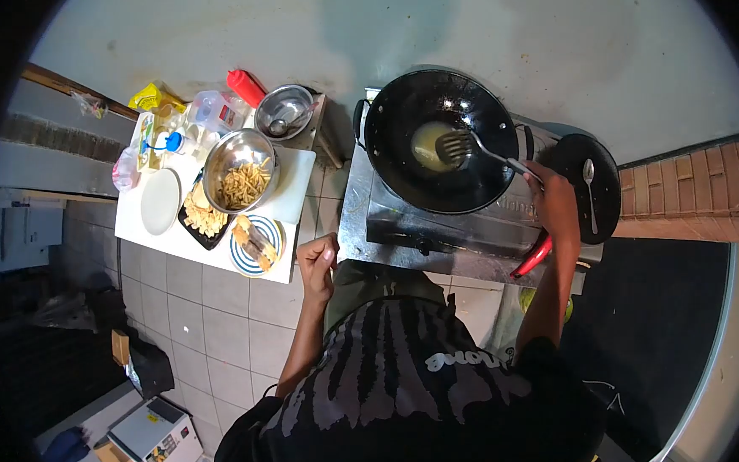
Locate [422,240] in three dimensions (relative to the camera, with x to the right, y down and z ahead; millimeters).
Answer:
(126, 23, 608)

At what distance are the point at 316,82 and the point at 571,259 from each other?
2.513 ft

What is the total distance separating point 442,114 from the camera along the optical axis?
527 mm

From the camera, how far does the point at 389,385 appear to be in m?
0.24

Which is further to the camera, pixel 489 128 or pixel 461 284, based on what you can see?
pixel 461 284

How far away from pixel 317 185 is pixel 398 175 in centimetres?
106.9

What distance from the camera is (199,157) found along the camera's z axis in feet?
2.51

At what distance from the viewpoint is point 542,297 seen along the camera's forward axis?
0.34 metres

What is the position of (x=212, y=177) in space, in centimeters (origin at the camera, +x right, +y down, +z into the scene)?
(-42.7, -15.1, 60.4)

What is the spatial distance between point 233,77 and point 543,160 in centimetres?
87.1

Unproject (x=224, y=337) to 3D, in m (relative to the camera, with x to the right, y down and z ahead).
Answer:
(-1.039, 0.737, 1.524)

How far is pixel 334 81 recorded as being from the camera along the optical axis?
665 mm

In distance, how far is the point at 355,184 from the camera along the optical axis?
705mm

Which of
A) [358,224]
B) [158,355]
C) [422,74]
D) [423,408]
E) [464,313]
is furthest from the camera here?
[158,355]

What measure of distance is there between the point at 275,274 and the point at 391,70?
0.65 metres

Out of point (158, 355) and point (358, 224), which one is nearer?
point (358, 224)

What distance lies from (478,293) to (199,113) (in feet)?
5.51

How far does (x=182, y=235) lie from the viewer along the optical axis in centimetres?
73.8

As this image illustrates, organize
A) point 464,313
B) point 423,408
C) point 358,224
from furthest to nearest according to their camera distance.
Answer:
1. point 464,313
2. point 358,224
3. point 423,408

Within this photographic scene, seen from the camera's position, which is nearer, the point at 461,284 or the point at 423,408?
the point at 423,408

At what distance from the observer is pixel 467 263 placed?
27.06 inches

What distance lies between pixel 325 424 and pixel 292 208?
1.794ft

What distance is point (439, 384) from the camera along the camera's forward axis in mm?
220
